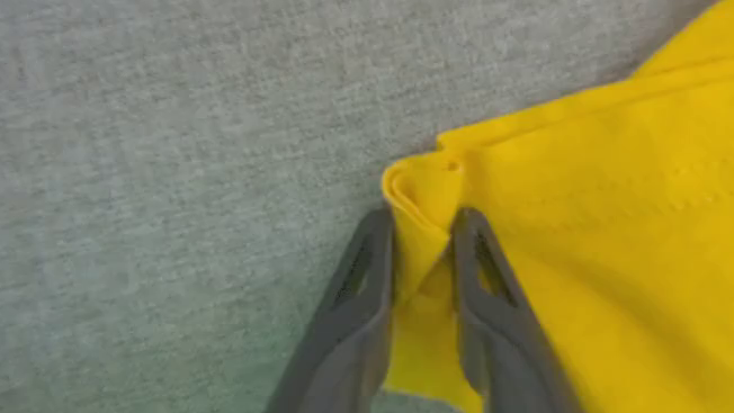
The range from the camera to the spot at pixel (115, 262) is 9.0 centimetres.
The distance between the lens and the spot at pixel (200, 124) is 8.7 centimetres.
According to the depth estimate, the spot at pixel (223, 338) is 9.1 centimetres from the camera.
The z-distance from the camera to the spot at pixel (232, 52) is 8.6 centimetres.
